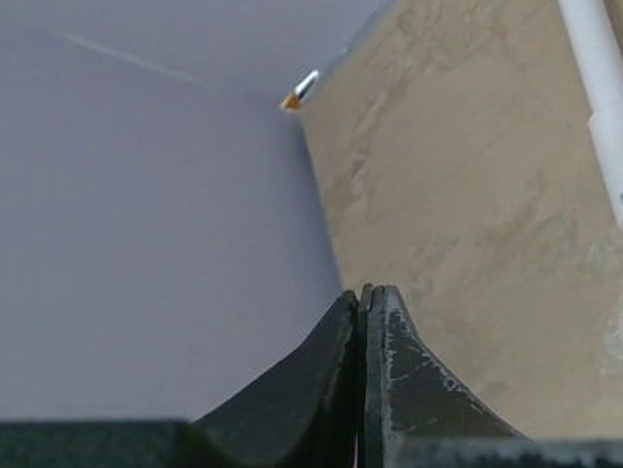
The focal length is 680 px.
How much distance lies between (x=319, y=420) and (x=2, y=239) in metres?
0.422

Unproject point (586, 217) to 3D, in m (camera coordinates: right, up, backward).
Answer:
(0.162, 0.009, -0.380)

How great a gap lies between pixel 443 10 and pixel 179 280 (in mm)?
288

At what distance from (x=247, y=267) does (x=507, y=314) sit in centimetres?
22.4

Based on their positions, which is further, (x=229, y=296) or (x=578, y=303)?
(x=229, y=296)

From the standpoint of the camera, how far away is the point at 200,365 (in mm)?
487

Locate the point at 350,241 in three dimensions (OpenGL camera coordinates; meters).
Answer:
(0.034, -0.005, -0.563)

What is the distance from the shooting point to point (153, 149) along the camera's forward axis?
1.874 ft

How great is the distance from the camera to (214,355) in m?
0.497

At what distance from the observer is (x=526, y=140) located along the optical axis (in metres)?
0.426

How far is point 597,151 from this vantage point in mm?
352

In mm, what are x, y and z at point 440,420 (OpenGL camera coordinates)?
(15, -21, -77)

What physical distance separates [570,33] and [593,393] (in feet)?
0.685

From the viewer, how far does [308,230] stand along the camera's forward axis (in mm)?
617

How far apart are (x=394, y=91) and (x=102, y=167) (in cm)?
23.4

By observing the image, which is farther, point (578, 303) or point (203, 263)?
point (203, 263)

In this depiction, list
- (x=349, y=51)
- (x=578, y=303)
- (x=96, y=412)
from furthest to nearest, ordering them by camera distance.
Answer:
(x=349, y=51) → (x=96, y=412) → (x=578, y=303)

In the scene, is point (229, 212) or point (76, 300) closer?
point (76, 300)

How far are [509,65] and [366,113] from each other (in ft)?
0.504

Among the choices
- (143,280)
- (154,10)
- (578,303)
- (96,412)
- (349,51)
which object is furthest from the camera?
(349,51)

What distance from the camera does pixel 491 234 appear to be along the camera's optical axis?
1.440 feet

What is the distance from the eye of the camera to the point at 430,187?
0.494m

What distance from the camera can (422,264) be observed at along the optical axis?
1.600 feet
